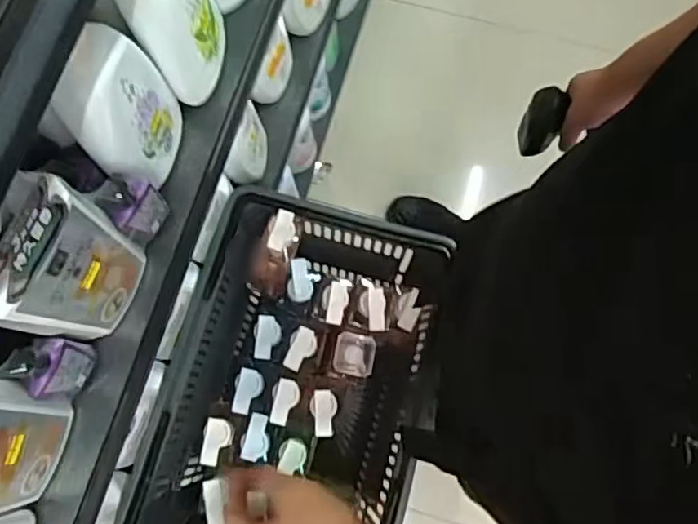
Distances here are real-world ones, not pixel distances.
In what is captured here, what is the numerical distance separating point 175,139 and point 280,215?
234 millimetres

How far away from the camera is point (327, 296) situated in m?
0.83

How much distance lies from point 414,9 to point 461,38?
190 mm

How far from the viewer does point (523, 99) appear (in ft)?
6.29

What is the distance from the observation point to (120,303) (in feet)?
1.79

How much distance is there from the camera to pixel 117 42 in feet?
1.49

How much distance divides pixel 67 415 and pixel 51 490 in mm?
72

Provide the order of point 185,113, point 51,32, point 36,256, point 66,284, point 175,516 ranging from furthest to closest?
point 175,516 → point 185,113 → point 66,284 → point 36,256 → point 51,32

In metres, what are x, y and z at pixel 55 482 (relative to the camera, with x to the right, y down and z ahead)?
(-0.259, 0.192, 0.550)

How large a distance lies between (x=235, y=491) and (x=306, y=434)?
0.30 m

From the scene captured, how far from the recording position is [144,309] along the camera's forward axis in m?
0.58

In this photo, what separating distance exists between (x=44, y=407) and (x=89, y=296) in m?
0.10

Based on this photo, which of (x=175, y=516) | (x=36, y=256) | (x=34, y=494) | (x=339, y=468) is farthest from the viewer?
(x=339, y=468)

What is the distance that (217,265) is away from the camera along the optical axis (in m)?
0.82

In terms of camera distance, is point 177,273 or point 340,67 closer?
point 177,273

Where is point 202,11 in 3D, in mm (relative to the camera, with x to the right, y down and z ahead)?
(-134, -232, 540)

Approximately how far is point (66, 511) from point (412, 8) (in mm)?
1495

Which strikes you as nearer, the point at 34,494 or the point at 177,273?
the point at 34,494

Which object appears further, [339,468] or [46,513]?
[339,468]

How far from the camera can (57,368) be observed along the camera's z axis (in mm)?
499

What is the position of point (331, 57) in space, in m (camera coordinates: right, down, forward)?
(-0.038, -0.477, 1.374)

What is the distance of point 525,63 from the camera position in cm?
183.5

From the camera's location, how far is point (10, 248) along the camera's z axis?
37.3cm
